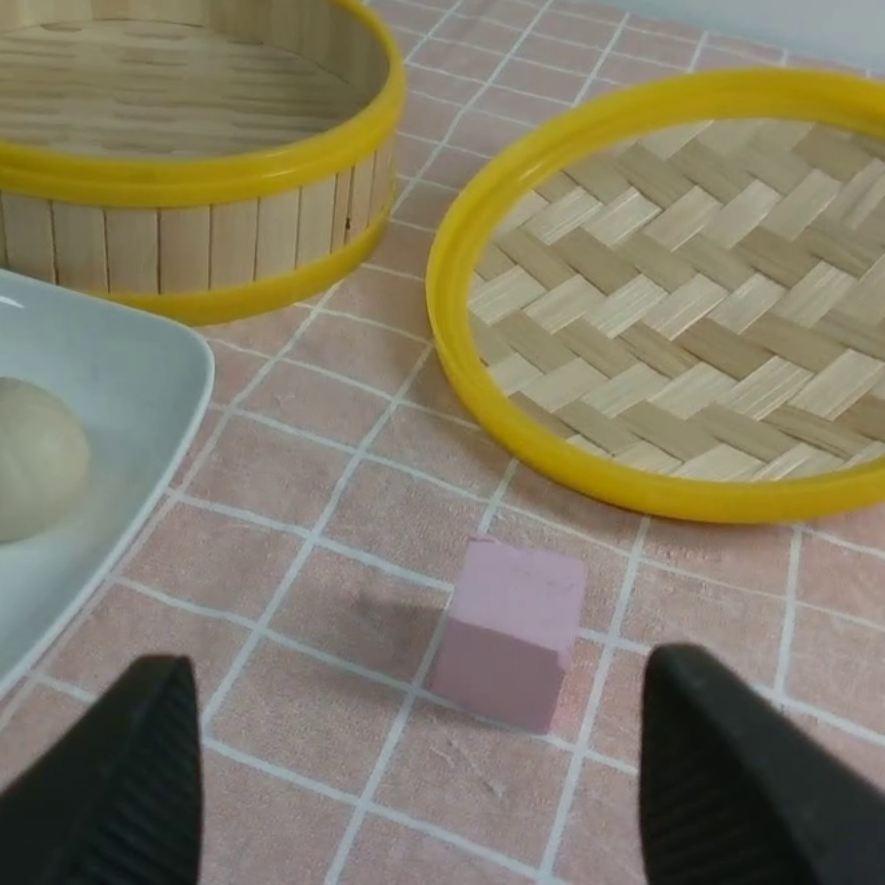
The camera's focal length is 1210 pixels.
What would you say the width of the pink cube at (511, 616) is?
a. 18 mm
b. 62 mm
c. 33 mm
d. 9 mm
c
